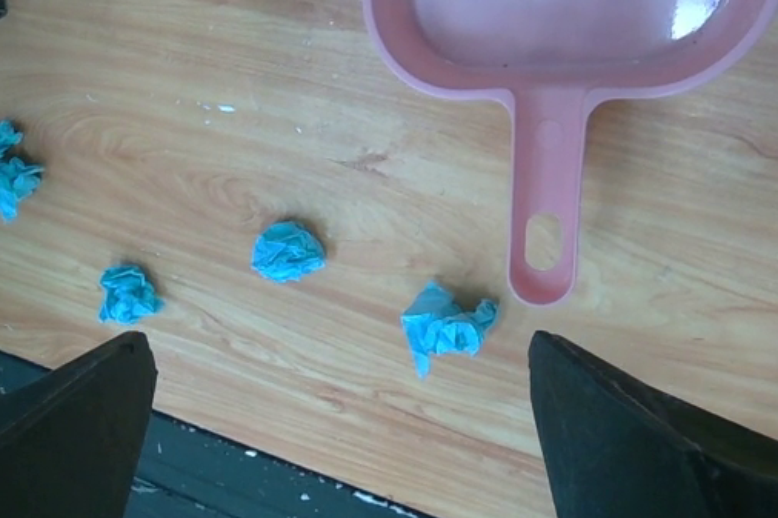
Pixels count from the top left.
[request] Which side of centre would the dustpan handle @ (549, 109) appear on in a copy of this photo wrongly mirrored left-to-right once, right or left?
a. right
b. left
[reply] b
[request] Is the strip of image to the left of the dustpan handle wider than the strip to its right?
a. no
b. yes
[reply] b
[request] Swinging the camera right or left would put the pink dustpan closer to the centre of view. Which is it?
a. left
b. right
[reply] b
[request] If you scatter-plot the objects' pixel coordinates on matplotlib's default y-up axes without inverting them, which of the pink dustpan or the dustpan handle is plotted higher?
a. the dustpan handle
b. the pink dustpan
[reply] a
